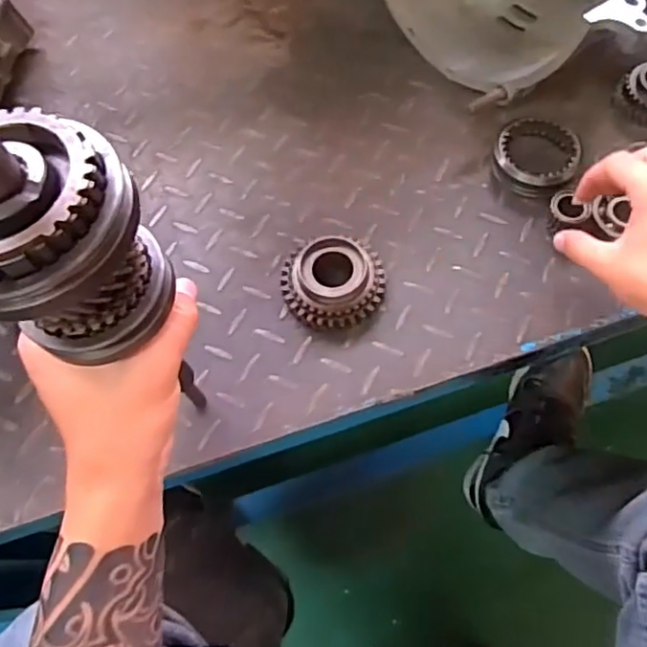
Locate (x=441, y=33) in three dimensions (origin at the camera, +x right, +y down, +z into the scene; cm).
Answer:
(11.2, -27.5, 57.5)

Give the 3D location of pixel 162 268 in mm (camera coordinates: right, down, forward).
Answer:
(-75, -26, 291)

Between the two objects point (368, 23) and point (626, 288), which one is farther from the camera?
point (368, 23)

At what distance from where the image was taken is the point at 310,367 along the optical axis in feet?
1.518

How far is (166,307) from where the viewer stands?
11.63 inches

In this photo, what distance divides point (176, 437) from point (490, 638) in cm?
76.2

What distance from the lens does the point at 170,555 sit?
78.5 centimetres

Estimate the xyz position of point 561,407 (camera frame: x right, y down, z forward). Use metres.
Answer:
(0.311, 0.108, 0.823)

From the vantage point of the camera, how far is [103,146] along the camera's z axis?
238 mm

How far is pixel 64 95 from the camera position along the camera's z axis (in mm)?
564

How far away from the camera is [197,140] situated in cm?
55.2

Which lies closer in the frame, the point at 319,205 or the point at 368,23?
the point at 319,205

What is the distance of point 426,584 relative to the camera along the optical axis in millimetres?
1012

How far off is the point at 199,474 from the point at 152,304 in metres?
0.185

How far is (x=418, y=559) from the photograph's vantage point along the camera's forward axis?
3.336 feet

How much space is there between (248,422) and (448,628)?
727mm

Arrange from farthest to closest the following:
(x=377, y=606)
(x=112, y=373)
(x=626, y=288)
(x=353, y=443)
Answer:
(x=377, y=606) > (x=353, y=443) > (x=626, y=288) > (x=112, y=373)

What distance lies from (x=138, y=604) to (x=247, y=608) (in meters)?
0.322

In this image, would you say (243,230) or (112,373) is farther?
(243,230)

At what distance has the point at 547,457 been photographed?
708 mm

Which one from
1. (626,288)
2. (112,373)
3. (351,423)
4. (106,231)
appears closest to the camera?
(106,231)

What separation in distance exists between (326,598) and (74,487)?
2.665 ft

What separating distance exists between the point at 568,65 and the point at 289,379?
1.222ft
